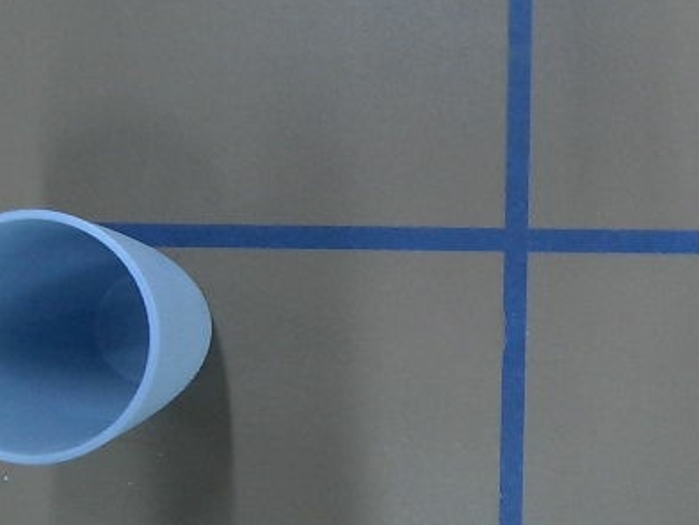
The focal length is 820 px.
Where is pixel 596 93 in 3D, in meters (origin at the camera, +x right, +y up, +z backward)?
(0.106, 0.072, -0.350)

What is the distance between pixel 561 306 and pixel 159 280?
0.555 feet

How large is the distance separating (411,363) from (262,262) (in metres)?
0.08

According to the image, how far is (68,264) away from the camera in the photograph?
33.6cm

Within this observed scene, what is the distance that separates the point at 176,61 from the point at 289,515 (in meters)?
0.20

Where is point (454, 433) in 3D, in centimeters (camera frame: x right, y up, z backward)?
(4.6, -7.4, -35.2)

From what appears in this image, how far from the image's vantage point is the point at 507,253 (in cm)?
35.2

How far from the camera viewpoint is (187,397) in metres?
0.36

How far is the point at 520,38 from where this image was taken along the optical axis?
0.35m

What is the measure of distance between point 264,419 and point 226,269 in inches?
2.66

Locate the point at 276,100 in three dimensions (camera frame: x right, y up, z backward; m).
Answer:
(-0.031, 0.070, -0.364)

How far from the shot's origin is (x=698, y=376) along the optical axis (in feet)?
1.12

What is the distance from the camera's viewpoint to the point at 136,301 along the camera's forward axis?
36.7 centimetres

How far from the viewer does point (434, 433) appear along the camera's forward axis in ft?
1.16

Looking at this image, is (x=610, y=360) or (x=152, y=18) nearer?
(x=610, y=360)

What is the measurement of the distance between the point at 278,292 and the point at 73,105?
12.0 centimetres

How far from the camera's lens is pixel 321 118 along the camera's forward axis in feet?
1.19

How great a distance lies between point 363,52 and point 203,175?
0.09m

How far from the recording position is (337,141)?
36.1 centimetres

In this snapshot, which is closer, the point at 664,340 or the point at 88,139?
the point at 664,340
